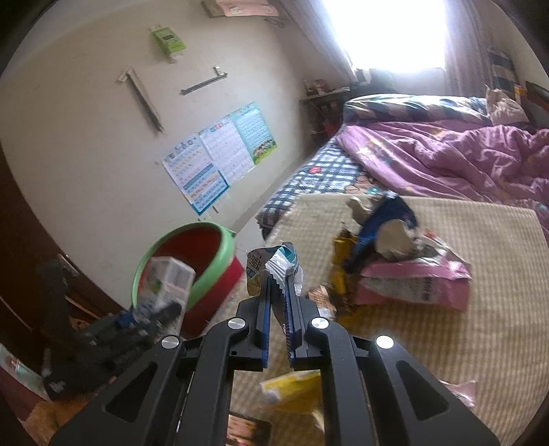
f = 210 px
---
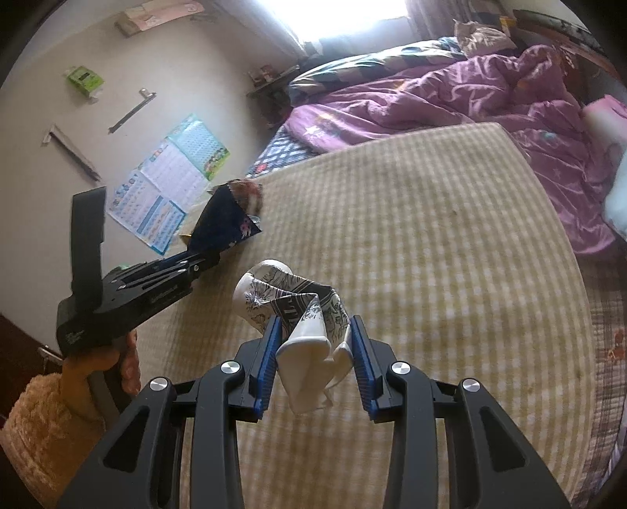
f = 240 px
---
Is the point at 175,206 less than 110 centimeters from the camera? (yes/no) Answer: no
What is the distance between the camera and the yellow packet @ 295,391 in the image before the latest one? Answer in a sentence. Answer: It's 14.8 centimeters away.
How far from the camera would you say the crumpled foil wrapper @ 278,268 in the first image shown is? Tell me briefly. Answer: Somewhere near 12.4 centimeters.
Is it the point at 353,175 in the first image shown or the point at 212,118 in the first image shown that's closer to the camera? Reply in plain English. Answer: The point at 353,175 in the first image shown, I think.
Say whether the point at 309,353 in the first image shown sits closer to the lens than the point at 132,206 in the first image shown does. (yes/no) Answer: yes
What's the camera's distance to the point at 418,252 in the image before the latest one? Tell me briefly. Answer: Looks like 17.5 centimeters.
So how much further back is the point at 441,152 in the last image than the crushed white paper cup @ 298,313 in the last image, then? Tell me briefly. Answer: By about 8.5 centimeters.
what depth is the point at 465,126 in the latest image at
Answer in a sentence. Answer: The depth is 20.5 centimeters.
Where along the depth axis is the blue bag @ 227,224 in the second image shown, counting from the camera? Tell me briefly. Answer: 22.7 centimeters.
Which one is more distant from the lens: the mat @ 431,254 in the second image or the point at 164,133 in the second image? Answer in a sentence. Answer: The point at 164,133 in the second image is further.
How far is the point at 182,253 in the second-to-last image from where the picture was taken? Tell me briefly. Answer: Around 46.4 centimeters.
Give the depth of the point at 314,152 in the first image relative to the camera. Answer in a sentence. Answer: The camera is 267.3 centimeters from the point at 314,152 in the first image.
